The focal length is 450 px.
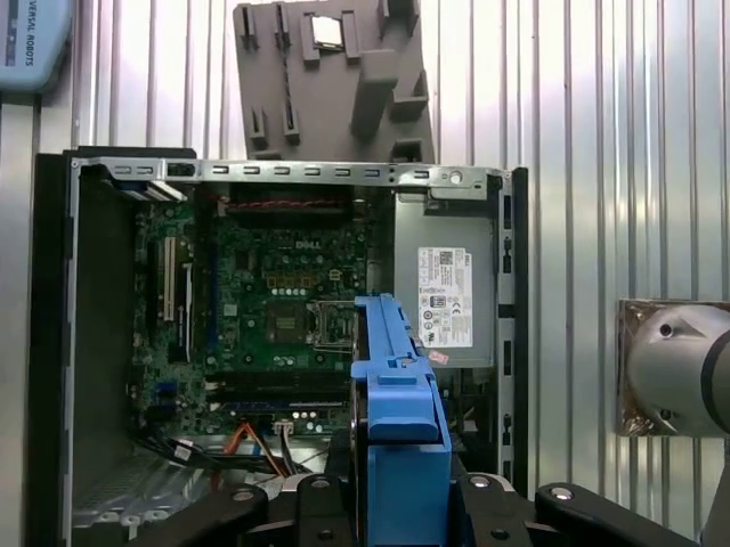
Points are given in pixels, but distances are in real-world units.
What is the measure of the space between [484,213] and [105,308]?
329 millimetres

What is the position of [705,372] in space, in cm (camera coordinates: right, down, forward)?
(33.4, 9.1, 43.5)

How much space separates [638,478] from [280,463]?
421 millimetres

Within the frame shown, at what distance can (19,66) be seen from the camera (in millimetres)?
451

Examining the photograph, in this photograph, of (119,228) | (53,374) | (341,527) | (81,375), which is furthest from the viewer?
(119,228)

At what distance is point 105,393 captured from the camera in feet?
1.28

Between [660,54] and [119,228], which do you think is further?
[660,54]

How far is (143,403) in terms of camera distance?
0.46 meters

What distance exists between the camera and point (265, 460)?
1.405 feet

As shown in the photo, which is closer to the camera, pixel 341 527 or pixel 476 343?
pixel 341 527

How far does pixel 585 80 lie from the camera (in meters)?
0.54

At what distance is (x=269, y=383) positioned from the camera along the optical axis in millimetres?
470

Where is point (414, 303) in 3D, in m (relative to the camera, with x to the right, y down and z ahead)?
(0.040, 0.019, 0.351)

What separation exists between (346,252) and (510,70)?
11.62 inches

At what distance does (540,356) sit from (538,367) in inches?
0.52

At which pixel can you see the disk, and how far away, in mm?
(399, 433), 113 mm

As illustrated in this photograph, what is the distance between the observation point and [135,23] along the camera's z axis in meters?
0.50

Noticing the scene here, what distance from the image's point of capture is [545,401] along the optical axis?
0.52 meters
